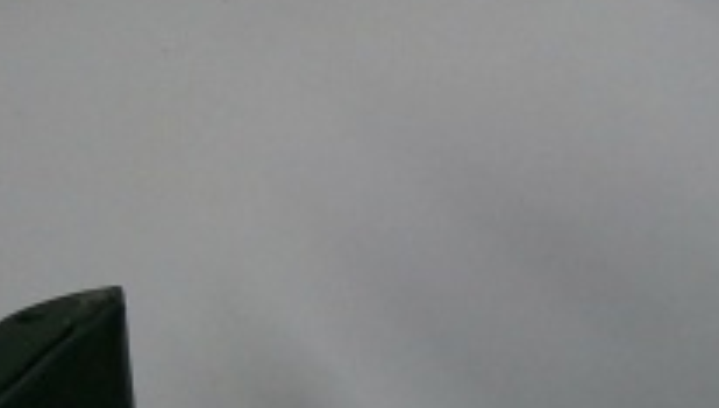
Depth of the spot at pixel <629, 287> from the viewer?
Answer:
Roughly 0.130 m.
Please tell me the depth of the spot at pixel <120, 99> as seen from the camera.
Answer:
Roughly 0.188 m.
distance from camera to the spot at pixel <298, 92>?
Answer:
Roughly 0.177 m.
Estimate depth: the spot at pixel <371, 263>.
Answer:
Roughly 0.144 m.
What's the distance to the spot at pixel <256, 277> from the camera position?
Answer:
Roughly 0.148 m.
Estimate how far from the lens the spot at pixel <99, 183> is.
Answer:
Roughly 0.172 m.
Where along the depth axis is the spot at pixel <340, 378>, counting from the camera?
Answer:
Roughly 0.131 m.
